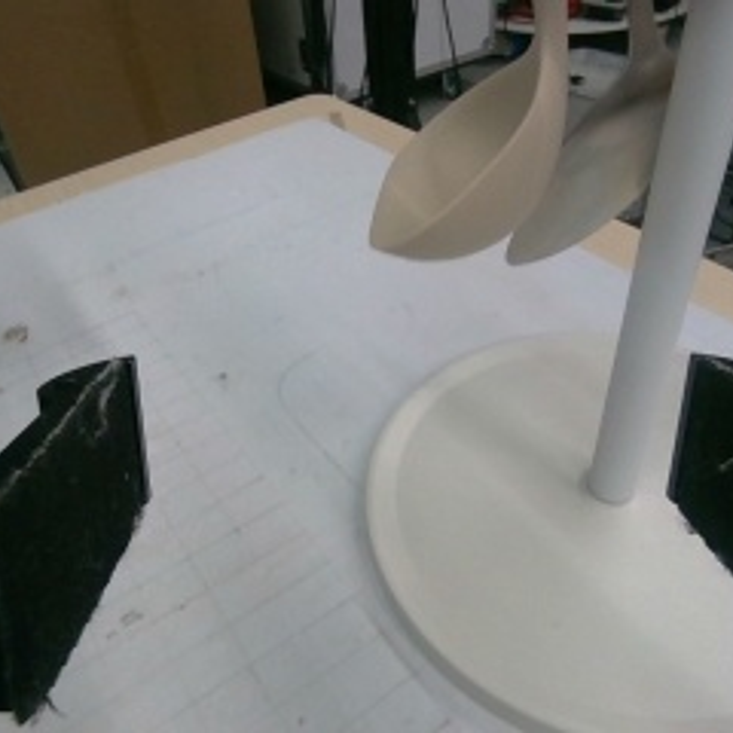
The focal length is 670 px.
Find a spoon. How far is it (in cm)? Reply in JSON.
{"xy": [612, 145], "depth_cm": 22.3}
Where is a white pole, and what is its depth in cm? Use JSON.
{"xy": [697, 105], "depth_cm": 17.6}
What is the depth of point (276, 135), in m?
0.64
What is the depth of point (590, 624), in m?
0.23
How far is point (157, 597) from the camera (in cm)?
27.6
